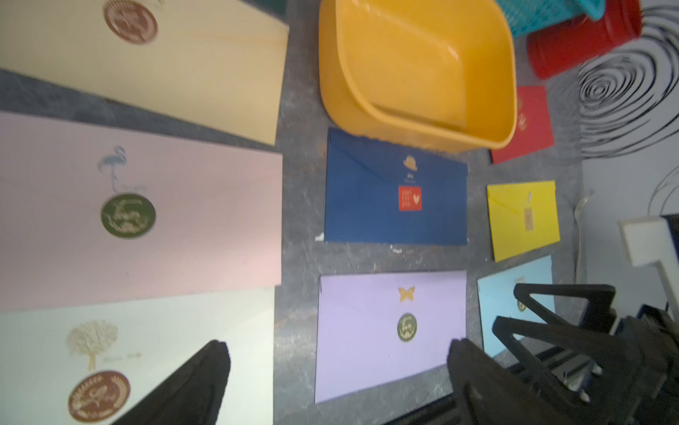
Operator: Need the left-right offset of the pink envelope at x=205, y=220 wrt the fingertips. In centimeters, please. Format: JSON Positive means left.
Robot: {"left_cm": 10.4}
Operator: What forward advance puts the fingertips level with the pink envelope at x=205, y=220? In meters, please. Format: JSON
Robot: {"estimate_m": 0.102}
